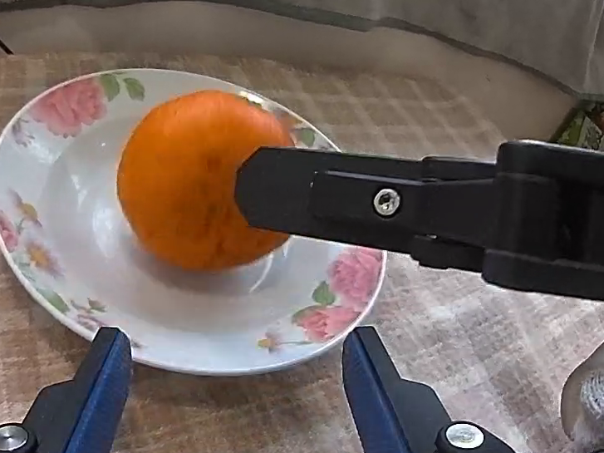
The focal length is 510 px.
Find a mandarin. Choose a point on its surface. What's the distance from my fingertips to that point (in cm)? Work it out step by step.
Where the fingertips would meet: at (237, 340), depth ~ 13.1 cm
Mandarin: at (186, 151), depth ~ 17.0 cm
Forward = object depth - fingertip depth = 17.0 - 13.1 = 3.9 cm
Right of the fingertips ~ -1.7 cm
Down from the fingertips ~ -5.3 cm
Total distance = sqrt(forward**2 + right**2 + down**2) = sqrt(3.9**2 + (-1.7)**2 + (-5.3)**2) = 6.8 cm
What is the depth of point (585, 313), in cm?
29.4
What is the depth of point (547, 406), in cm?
22.5
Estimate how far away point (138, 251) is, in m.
0.221
